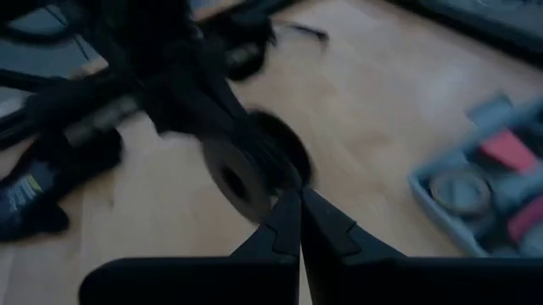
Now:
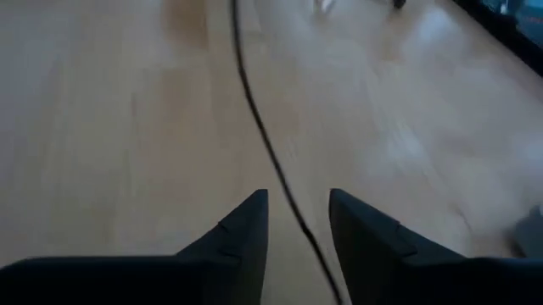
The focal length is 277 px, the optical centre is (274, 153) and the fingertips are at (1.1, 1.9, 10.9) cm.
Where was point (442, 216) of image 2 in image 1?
[369, 197]
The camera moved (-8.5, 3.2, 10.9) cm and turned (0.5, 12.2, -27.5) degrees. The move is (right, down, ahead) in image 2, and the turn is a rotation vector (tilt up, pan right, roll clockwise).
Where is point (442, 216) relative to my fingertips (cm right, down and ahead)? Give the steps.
Match in image 1: (369, 197)
Lens distortion: small
Without the rotation = (369, 197) rotated by (-0.5, -12.2, 27.5) degrees = (279, 222)
Parallax in x = 279 - 442 = -163 px
Pixels from centre = 279 - 274 = 5 px
Depth = (focal length × move right - pixels from centre × move ahead) / parallax = (277 × (-8.5) - 5 × 10.9) / (-163) = (-2354.5 - 54.5) / (-163) = -2409 / (-163) = 14.8 cm
Right of the camera = (x - centre x) × depth / focal length = (442 - 274) × 14.8 / 277 = 9.0 cm
Down from the camera = (y - centre y) × depth / focal length = (216 - 153) × 14.8 / 277 = 3.4 cm
Offset = (right, down, depth) - fingertips = (9.0, 3.4, 14.8) - (1.1, 1.9, 10.9) = (7.9, 1.5, 3.9) cm
Between the fingers? no
